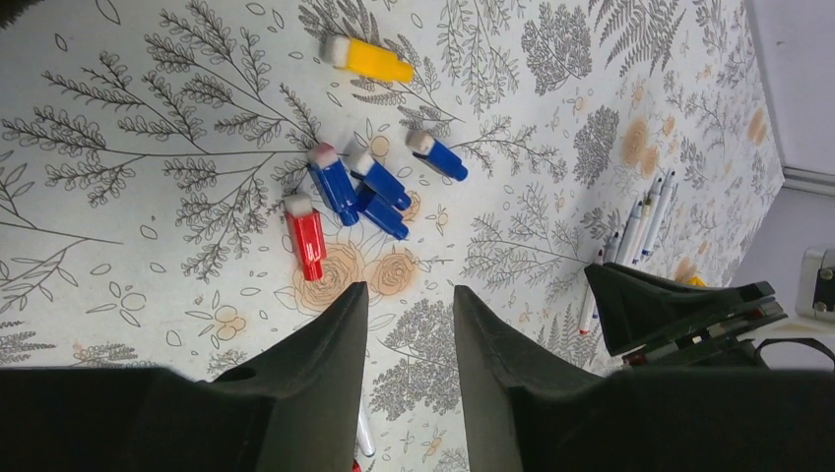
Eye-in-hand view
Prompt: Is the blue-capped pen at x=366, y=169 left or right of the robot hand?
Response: left

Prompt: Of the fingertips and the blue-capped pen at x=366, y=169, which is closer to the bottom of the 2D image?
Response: the fingertips

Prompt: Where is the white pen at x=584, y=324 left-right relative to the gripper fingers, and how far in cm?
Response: right: 16.3 cm

